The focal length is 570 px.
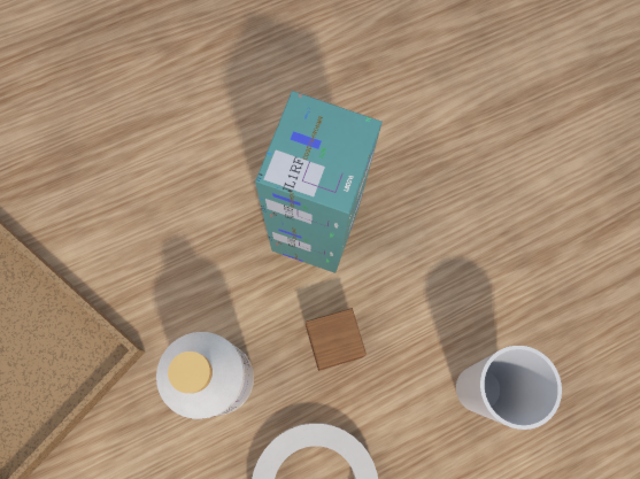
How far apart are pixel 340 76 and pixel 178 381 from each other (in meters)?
0.384

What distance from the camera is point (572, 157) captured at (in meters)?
0.616

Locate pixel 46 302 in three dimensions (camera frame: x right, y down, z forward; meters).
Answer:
(-0.267, 0.062, 0.559)

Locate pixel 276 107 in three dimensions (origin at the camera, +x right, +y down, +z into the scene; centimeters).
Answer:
(-4.7, -14.2, 62.4)

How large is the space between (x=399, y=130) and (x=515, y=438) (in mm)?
337

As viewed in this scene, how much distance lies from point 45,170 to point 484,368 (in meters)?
0.474

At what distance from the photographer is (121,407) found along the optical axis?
536 millimetres

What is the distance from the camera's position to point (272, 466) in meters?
0.501

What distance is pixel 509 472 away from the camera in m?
0.527

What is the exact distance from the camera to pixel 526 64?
2.119 feet

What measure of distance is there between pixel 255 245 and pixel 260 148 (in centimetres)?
10.6

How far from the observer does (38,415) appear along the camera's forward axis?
530mm

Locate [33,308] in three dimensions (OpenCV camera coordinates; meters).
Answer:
(-0.278, 0.067, 0.557)

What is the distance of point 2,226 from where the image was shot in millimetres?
557

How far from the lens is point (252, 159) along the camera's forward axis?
608mm

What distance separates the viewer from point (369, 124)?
0.409 m
